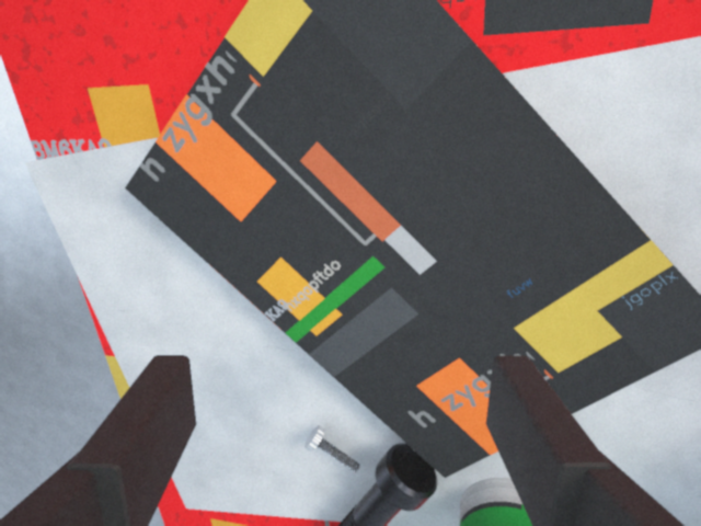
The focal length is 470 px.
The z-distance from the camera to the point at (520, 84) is 7 inches.
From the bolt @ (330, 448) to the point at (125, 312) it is 6 inches.
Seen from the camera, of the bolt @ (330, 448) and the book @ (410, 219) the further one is the bolt.
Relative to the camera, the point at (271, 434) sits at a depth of 11 inches.
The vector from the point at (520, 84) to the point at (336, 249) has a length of 4 inches.
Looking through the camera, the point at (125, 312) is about 11 inches away.
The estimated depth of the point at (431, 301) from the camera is 8 inches.
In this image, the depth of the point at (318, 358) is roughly 9 inches.
